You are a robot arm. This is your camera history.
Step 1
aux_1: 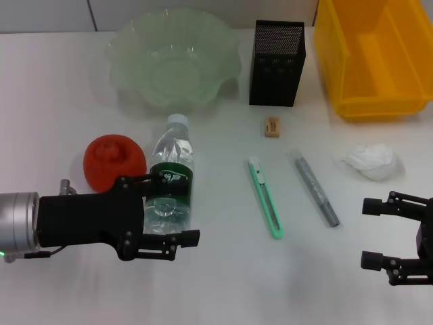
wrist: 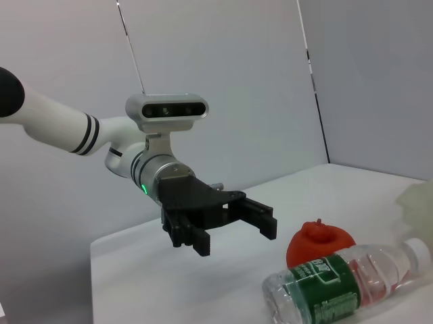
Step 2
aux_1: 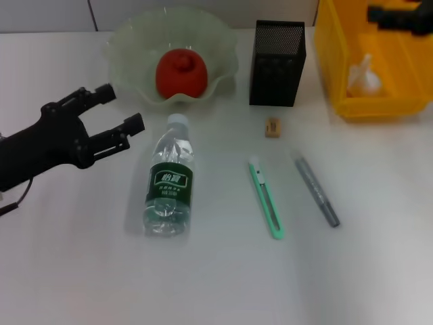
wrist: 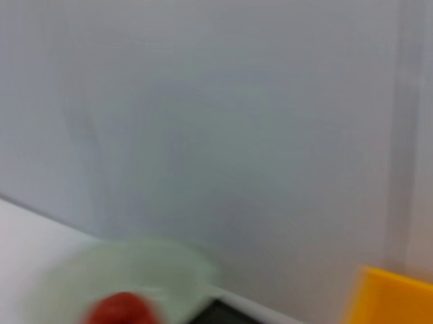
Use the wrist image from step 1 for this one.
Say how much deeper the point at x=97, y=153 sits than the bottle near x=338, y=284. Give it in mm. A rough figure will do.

451mm

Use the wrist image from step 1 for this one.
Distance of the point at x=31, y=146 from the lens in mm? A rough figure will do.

797mm

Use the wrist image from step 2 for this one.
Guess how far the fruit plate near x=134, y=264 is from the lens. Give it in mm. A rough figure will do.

546mm

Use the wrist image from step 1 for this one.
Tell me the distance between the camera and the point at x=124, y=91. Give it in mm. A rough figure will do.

850mm

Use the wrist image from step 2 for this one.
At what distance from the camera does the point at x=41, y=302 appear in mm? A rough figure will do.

455mm

